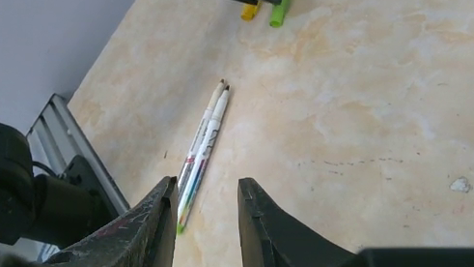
sideways move needed to align with the white pen at (186, 196)?
1. 2.2 cm left 2. 2.2 cm right
Answer: 1
